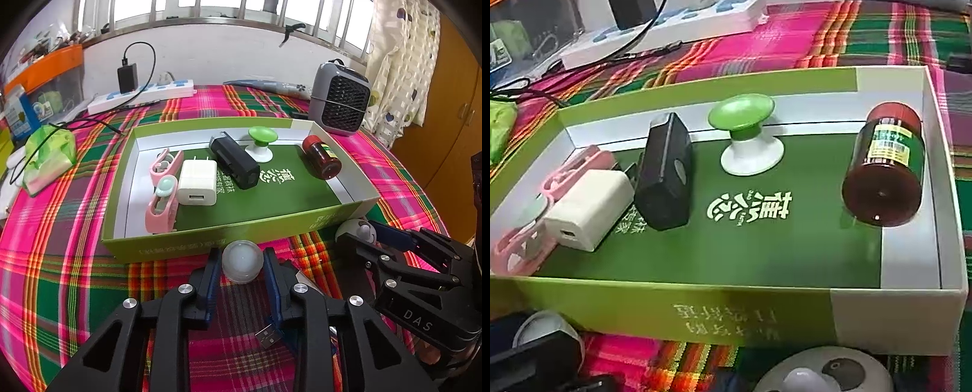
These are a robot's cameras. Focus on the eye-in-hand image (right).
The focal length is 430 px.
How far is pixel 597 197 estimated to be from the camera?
203 millimetres

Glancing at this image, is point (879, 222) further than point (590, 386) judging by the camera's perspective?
Yes

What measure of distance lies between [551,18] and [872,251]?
2.305 ft

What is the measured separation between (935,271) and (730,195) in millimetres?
103

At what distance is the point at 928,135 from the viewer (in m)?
0.185

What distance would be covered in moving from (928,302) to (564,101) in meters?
0.406

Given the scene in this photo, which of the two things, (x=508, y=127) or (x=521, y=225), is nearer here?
(x=521, y=225)

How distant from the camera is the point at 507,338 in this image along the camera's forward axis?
0.150 meters

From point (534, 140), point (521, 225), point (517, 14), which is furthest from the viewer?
point (517, 14)

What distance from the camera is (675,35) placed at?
446 millimetres

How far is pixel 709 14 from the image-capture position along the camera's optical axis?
0.431m

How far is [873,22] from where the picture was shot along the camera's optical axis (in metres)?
0.383

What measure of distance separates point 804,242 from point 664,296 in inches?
2.65

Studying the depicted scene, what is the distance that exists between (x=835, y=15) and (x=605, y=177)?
0.323 m

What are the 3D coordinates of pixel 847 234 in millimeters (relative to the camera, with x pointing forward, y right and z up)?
(167, 47, -15)

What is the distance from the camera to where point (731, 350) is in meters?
0.141

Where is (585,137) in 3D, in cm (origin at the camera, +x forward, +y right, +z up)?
(29.0, -10.4, 4.4)

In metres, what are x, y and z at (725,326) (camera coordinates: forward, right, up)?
(0.132, -0.003, -0.041)

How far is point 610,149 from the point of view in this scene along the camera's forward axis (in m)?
0.281

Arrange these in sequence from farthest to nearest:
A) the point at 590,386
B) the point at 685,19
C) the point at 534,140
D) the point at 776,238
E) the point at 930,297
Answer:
1. the point at 685,19
2. the point at 534,140
3. the point at 776,238
4. the point at 590,386
5. the point at 930,297

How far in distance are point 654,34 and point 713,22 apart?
0.071 meters

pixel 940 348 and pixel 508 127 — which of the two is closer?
pixel 940 348

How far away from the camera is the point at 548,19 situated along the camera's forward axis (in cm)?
64.6
